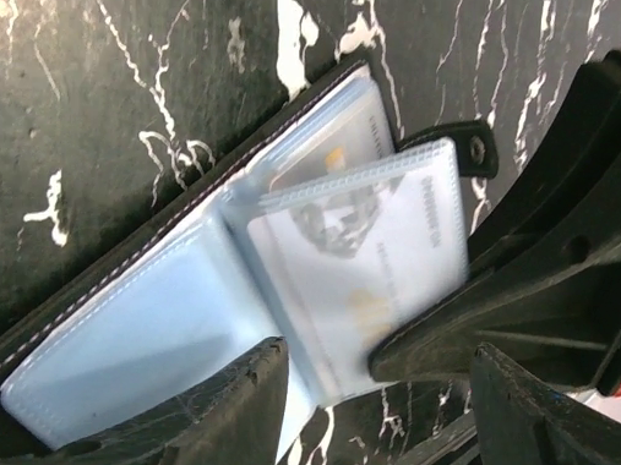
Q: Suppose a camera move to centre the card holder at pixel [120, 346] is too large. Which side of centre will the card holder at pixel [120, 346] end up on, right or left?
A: right
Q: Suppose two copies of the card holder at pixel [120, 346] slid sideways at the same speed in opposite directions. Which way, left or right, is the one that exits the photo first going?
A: left
